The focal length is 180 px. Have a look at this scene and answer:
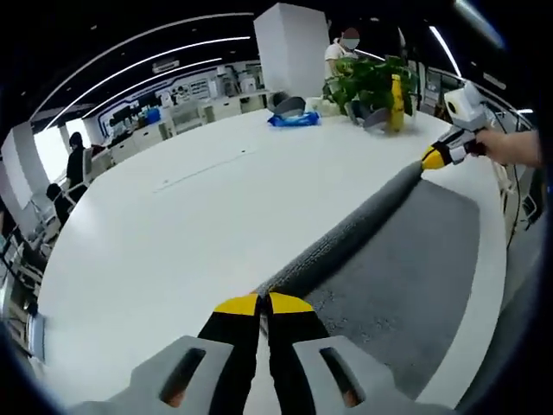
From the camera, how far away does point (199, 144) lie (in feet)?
1.83

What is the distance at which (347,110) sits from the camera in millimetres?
542

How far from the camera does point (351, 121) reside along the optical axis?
23.04 inches

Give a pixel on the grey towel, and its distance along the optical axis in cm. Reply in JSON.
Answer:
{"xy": [406, 259], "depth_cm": 14.4}

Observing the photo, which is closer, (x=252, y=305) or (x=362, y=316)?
(x=252, y=305)

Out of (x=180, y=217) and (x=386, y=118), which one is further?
(x=386, y=118)

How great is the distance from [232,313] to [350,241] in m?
0.13

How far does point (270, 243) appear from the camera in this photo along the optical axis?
20.3cm

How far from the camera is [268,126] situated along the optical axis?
1.959 feet

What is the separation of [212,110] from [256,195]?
8.334 feet

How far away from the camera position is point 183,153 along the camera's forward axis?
517mm

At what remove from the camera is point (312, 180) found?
11.50 inches

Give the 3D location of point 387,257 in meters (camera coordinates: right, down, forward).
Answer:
(0.119, 0.047, 0.152)

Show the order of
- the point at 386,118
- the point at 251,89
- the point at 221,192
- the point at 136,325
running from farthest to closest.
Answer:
the point at 251,89, the point at 386,118, the point at 221,192, the point at 136,325

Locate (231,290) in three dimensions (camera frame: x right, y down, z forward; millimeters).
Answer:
(-38, 77, 163)

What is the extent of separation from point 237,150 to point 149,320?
413 mm

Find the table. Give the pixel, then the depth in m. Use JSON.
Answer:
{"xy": [173, 225], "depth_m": 0.249}

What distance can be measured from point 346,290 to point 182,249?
19.3 centimetres

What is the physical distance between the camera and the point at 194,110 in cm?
224.0
